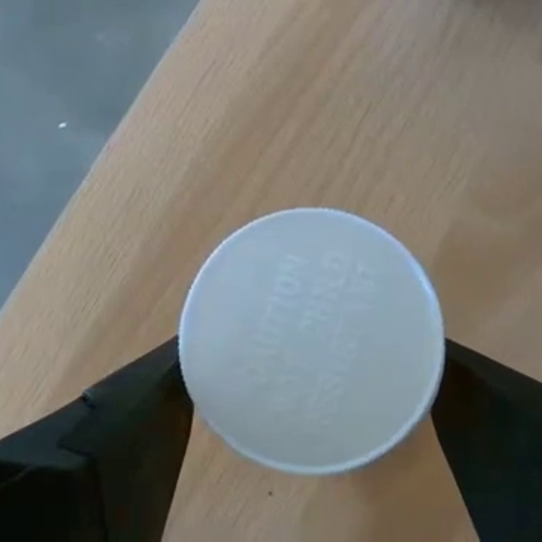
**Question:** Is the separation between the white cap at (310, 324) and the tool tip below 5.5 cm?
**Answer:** Yes

